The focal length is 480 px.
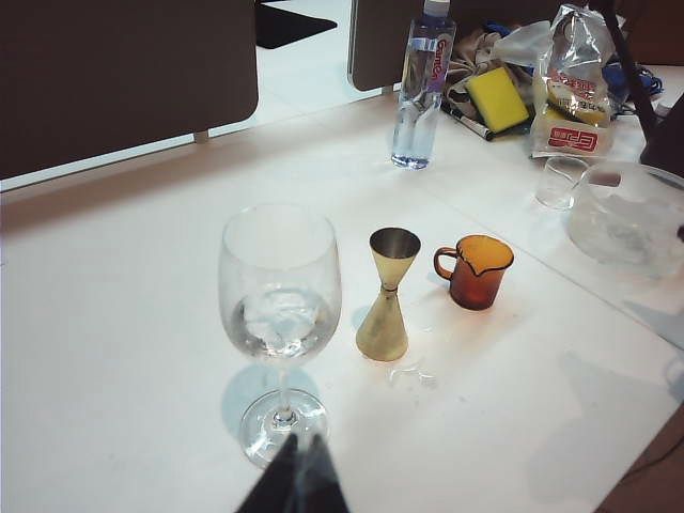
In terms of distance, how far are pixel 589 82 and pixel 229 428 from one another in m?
0.779

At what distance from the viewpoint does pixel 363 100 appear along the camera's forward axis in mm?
949

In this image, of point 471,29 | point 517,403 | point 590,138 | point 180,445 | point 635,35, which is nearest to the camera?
point 180,445

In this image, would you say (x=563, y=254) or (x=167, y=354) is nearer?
(x=167, y=354)

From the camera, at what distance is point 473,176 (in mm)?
749

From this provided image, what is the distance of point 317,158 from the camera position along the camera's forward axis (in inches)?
29.95

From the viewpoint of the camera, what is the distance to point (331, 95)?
3.139 feet

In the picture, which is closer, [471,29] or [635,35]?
[471,29]

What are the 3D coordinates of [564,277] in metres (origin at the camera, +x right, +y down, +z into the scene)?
(0.253, 0.023, 0.578)

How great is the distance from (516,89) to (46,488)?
85.7 centimetres

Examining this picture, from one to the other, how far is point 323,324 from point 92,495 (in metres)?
0.224

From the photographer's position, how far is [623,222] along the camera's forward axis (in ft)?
1.962

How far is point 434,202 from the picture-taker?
0.686 metres

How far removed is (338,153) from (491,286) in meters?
0.377

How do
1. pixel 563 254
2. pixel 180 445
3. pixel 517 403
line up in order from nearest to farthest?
1. pixel 180 445
2. pixel 517 403
3. pixel 563 254

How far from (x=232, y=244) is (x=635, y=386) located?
15.85 inches

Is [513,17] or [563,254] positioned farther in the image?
[513,17]

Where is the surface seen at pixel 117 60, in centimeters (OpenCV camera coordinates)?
(-29.4, -24.8, 61.3)

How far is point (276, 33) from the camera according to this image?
1.220m

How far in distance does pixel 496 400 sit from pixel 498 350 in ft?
0.198

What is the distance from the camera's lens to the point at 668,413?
0.440 metres

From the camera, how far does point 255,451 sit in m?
0.384

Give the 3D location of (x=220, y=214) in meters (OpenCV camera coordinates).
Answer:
(-0.169, -0.056, 0.629)
